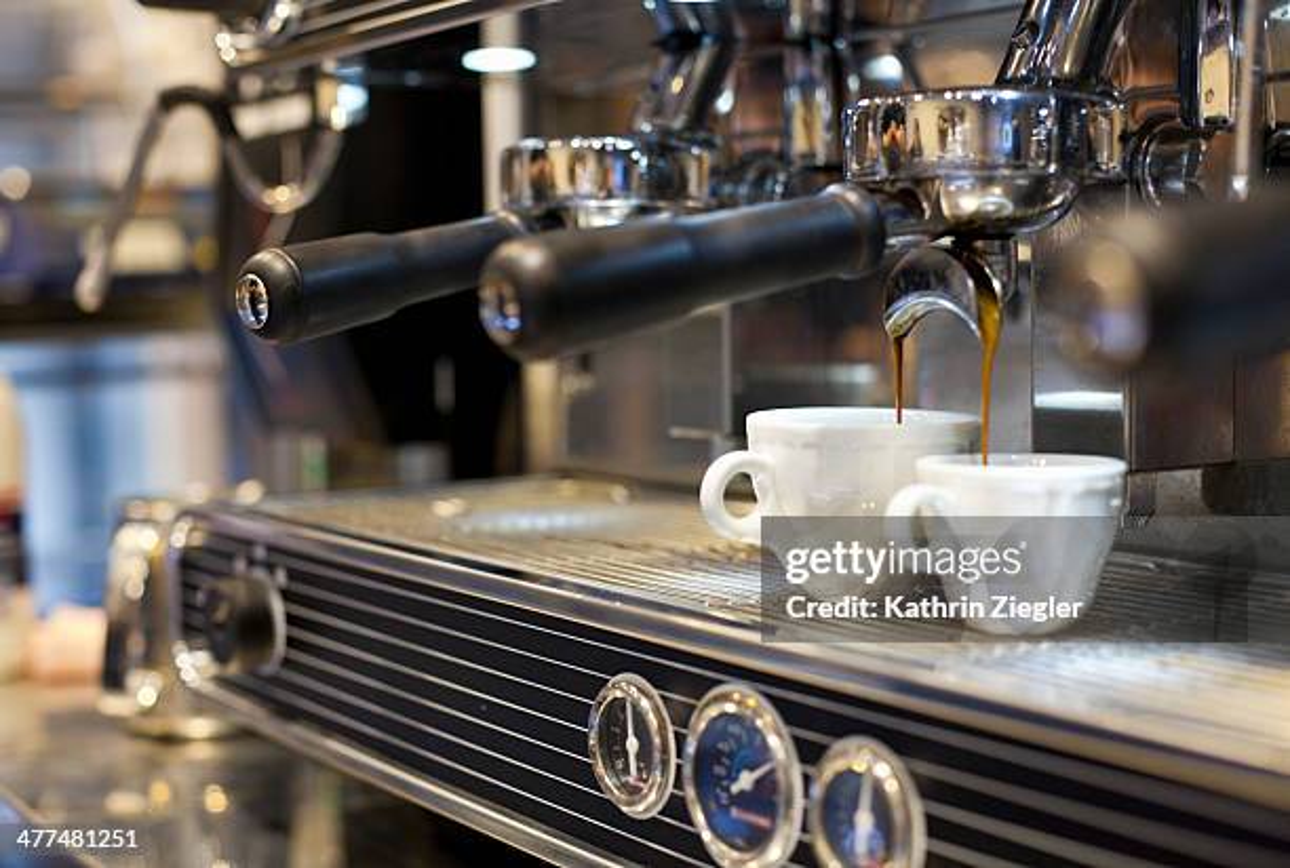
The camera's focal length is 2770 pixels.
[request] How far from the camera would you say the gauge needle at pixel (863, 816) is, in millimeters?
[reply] 761
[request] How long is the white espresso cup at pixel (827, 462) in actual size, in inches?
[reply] 3.5
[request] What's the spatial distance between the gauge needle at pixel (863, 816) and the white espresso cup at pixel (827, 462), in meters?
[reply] 0.136
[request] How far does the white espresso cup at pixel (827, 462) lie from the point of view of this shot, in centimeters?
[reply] 85.7
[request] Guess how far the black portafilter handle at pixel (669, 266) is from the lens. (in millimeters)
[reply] 734
